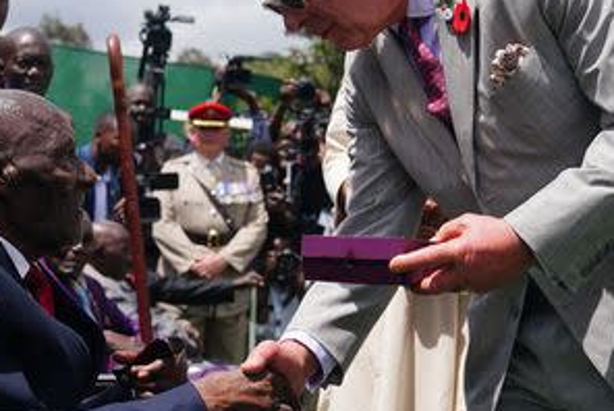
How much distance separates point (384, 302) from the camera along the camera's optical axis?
11.1 ft

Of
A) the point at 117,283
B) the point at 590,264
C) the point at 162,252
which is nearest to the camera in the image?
the point at 590,264

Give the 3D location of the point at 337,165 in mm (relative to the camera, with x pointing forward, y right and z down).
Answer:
(4848, 92, -125)

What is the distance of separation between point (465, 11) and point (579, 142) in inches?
12.9

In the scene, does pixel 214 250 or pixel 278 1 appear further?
pixel 214 250

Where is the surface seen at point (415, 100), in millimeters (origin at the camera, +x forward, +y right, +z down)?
(3047, 210, -202)

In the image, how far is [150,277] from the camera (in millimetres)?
8620

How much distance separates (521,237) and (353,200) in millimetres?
656

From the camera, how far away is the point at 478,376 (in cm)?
313

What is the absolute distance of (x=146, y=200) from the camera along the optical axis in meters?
8.59

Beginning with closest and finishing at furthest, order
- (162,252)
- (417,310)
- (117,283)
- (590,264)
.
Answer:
(590,264)
(417,310)
(117,283)
(162,252)

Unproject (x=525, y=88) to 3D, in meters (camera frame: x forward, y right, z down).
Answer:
(2.87, 0.40, -0.21)

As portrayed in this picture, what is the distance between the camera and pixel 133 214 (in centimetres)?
363

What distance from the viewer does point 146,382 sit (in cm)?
330

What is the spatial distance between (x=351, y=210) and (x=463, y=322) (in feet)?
4.16

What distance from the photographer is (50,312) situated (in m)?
3.25

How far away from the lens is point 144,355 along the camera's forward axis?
10.9 ft

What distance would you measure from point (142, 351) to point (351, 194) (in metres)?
0.56

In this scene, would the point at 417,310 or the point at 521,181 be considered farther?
the point at 417,310

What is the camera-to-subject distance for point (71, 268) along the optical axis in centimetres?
589

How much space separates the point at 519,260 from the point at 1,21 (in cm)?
351

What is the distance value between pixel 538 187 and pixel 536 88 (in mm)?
203

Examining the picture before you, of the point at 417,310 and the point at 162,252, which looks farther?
the point at 162,252
